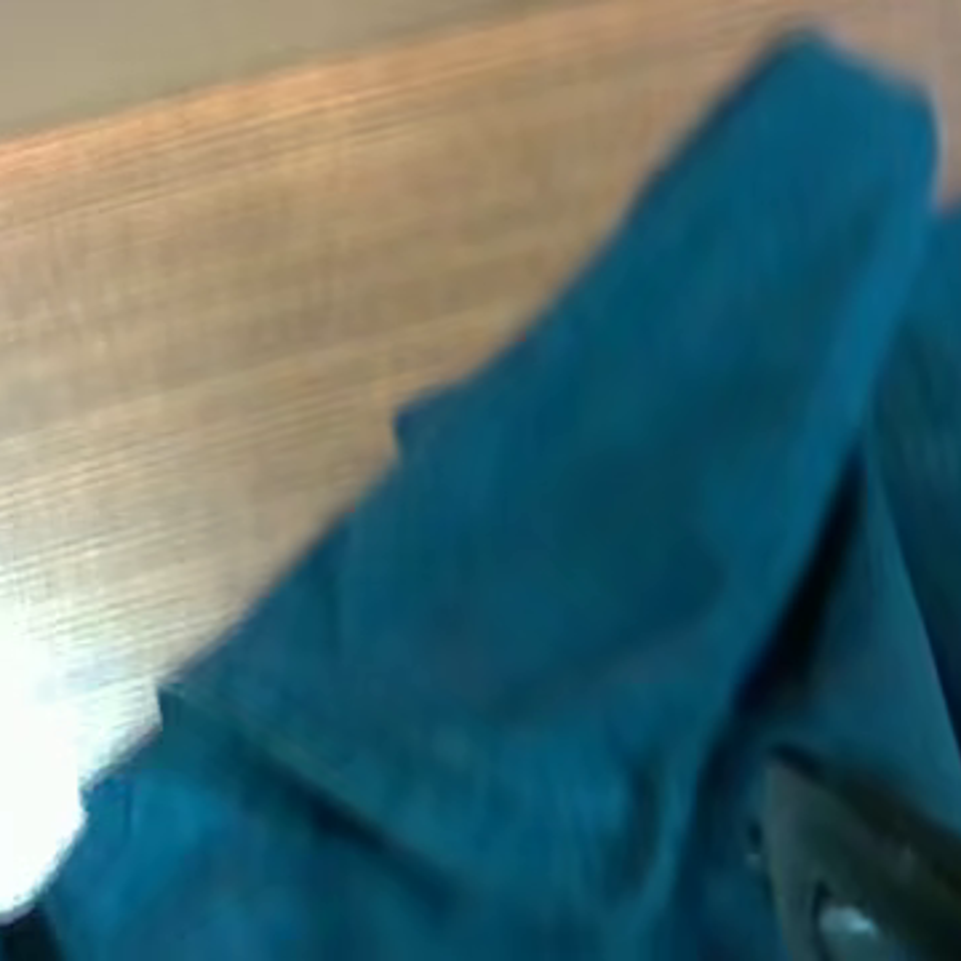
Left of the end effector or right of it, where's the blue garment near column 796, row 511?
right

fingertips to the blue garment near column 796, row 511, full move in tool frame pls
10.4cm to the right, then 2.3cm down, then 10.8cm forward

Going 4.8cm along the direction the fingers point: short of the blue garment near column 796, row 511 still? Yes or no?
yes

